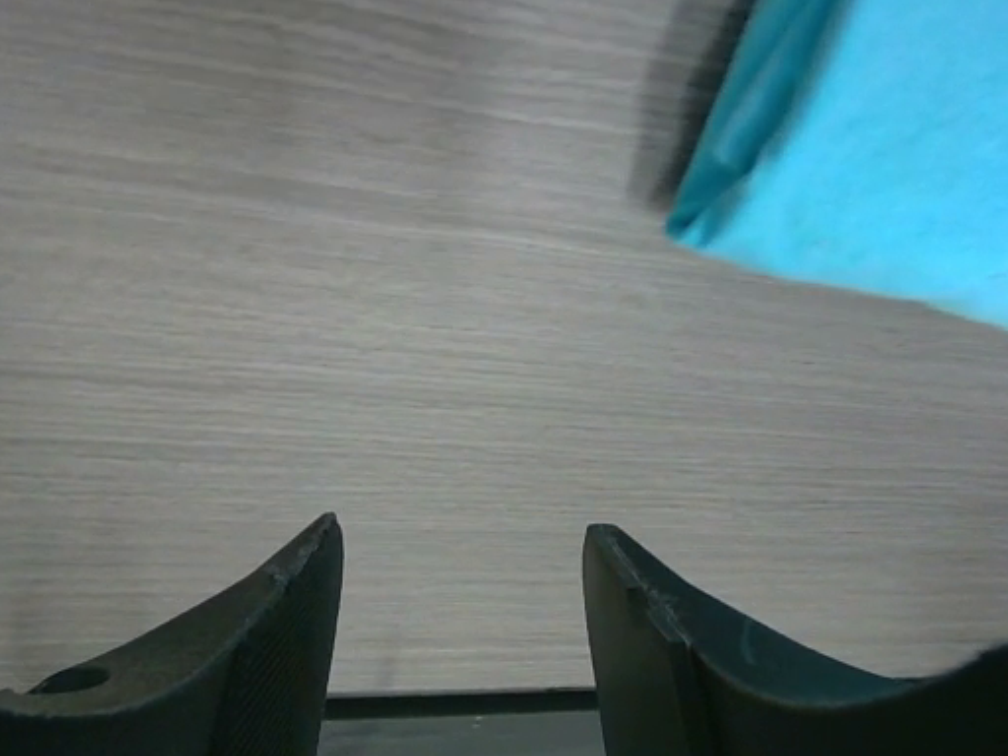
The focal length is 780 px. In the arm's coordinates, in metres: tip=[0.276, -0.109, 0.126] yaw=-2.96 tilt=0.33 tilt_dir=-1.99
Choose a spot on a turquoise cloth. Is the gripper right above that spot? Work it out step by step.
Turquoise cloth: pixel (906, 142)
Going straight down, the gripper lands at: (401, 292)
Error right in the image ≈ 0.131 m
Error up in the image ≈ 0.050 m
Image right, in the arm's axes = (cos(yaw), sin(yaw)) = (cos(-2.96), sin(-2.96)) = (-0.984, -0.181)
Image up, in the arm's axes = (-sin(yaw), cos(yaw)) = (0.181, -0.984)
Move = error right * image right + error up * image up = 0.131 * (-0.984, -0.181) + 0.050 * (0.181, -0.984) = (-0.120, -0.073) m
New position = tip + move = (0.276, -0.109) + (-0.120, -0.073) = (0.156, -0.182) m
Distance to move = sqrt((-0.120)^2 + (-0.073)^2) = 0.140 m
Lined up (within 0.02 m)? 0.140 >= 0.02, so no
